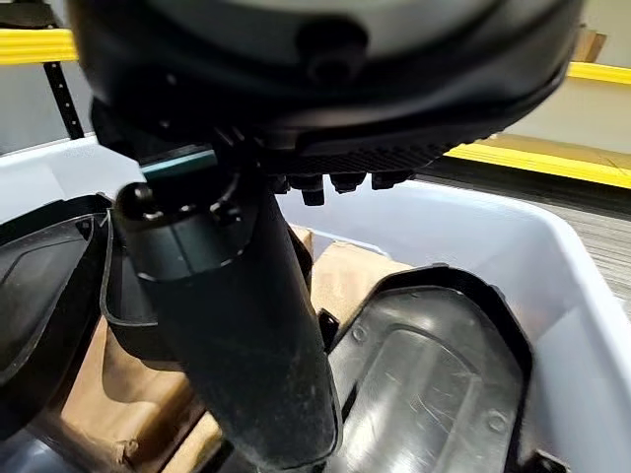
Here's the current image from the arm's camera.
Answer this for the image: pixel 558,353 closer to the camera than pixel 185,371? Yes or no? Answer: No
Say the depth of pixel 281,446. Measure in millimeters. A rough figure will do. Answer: Approx. 92 millimetres
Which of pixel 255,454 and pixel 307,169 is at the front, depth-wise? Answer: Pixel 307,169
